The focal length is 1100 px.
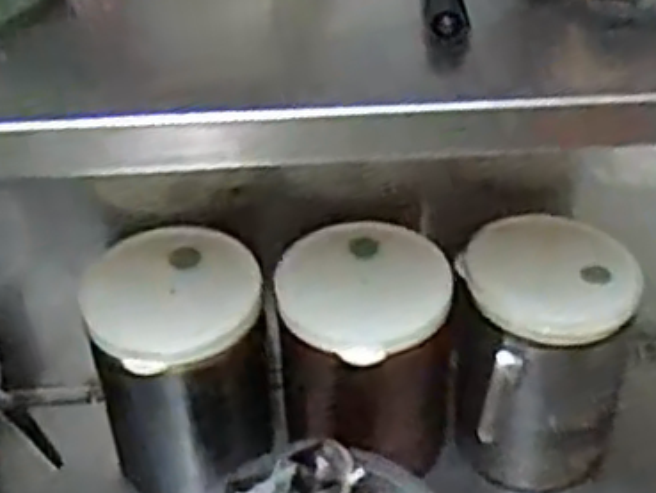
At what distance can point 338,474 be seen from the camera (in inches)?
23.00

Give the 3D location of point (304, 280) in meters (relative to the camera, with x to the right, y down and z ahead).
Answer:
(-0.013, 0.019, 0.635)

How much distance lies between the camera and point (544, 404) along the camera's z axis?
26.53 inches

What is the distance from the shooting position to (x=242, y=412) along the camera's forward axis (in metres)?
0.687

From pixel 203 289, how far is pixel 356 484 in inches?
5.52

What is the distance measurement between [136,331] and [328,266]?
115mm

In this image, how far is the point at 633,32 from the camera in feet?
1.548

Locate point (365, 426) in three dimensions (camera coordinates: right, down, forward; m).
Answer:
(0.023, 0.109, 0.678)

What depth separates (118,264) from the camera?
2.117ft

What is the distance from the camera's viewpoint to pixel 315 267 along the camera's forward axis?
64.1cm

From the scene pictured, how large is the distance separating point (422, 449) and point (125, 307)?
7.91 inches

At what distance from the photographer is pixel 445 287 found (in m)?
0.631

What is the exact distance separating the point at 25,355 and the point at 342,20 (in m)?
0.379

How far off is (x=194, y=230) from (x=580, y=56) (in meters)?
0.273

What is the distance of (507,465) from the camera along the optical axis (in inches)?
26.65

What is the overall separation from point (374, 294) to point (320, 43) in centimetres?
15.0

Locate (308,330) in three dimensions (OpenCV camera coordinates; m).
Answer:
(-0.010, 0.045, 0.607)

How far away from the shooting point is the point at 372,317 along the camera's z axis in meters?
0.617
